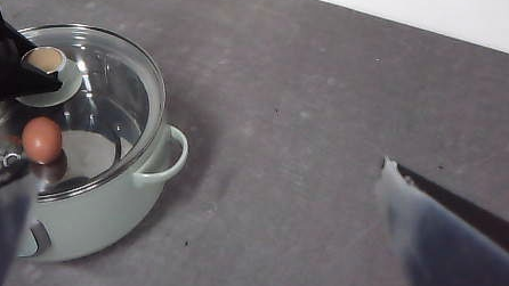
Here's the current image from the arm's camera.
what in-plane offset gets the end effector aligned with the pot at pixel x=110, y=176 in the wrist cam view
A) left 9 centimeters, up 19 centimeters
B) left 9 centimeters, down 19 centimeters
C) right 9 centimeters, up 19 centimeters
D) right 9 centimeters, down 19 centimeters
B) left 9 centimeters, down 19 centimeters

how far forward along the approach axis is the pot relative to the finger tips
A) 29 centimeters
B) 6 centimeters
C) 10 centimeters
D) 18 centimeters
A) 29 centimeters

Fingertips to the egg at pixel x=41, y=133: how far?
A) 42 centimeters
B) 85 centimeters
A) 42 centimeters

